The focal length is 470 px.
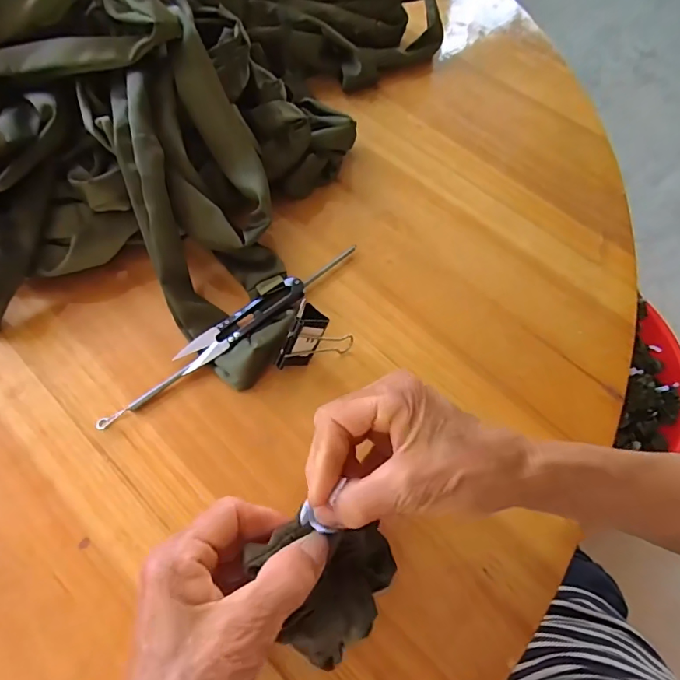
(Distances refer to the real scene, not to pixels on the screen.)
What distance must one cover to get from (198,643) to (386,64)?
20.25 inches

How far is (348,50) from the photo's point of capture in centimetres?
44.8

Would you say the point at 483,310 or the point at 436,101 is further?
the point at 436,101

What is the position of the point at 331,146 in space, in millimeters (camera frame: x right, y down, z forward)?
(-7, -160, 387)

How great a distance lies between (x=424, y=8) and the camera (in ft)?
1.553

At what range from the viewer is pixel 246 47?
37.1cm

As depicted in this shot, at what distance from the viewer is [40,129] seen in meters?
0.333

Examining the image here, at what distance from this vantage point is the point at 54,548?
277 mm

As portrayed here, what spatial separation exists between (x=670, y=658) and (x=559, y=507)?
42.80 inches

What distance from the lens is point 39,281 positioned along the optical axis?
0.344 m

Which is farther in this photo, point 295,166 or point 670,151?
point 670,151

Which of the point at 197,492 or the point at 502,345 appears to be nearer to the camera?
the point at 197,492

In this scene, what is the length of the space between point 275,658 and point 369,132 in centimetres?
41.6

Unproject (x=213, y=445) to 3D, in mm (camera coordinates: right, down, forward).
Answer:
(-82, 68, 304)

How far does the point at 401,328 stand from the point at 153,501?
0.663 ft

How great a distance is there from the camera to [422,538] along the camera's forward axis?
0.921 feet

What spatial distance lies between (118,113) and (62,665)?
1.120ft

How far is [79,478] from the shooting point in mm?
294

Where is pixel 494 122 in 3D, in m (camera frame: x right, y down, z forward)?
(0.148, -0.208, 0.449)

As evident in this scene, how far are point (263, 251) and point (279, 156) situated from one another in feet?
0.265

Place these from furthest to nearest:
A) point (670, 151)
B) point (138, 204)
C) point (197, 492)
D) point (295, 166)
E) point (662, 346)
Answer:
1. point (670, 151)
2. point (662, 346)
3. point (295, 166)
4. point (138, 204)
5. point (197, 492)

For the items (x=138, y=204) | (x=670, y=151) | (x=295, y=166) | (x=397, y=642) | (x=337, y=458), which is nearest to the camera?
(x=337, y=458)

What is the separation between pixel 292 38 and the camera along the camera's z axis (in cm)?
43.5
